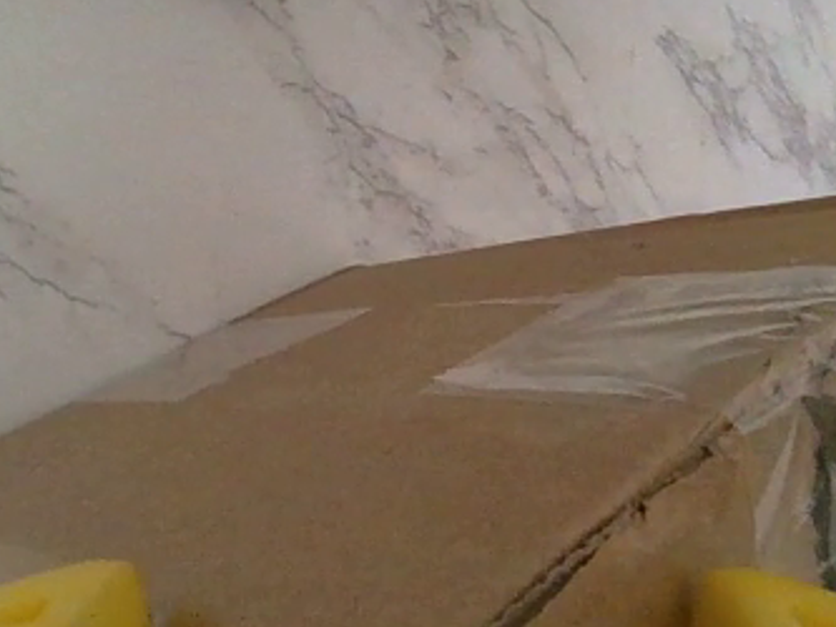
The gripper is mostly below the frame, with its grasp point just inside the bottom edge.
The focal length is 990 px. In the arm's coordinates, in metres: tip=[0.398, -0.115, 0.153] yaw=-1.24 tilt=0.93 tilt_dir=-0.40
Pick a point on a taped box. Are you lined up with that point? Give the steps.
Taped box: at (420, 505)
Going straight down, the gripper lands at: (418, 617)
Error right in the image ≈ 0.000 m
Error up in the image ≈ 0.010 m
Image right, in the arm's axes = (cos(yaw), sin(yaw)) = (cos(-1.24), sin(-1.24)) = (0.325, -0.946)
Image up, in the arm's axes = (-sin(yaw), cos(yaw)) = (0.946, 0.325)
Move = error right × image right + error up × image up = 0.000 × (0.325, -0.946) + 0.010 × (0.946, 0.325) = (0.009, 0.003) m
New position = tip + move = (0.398, -0.115) + (0.009, 0.003) = (0.407, -0.112) m
Length of the move = √(0.009² + 0.003²) = 0.009 m
Lined up (within 0.02 m)? 0.009 < 0.02, so yes
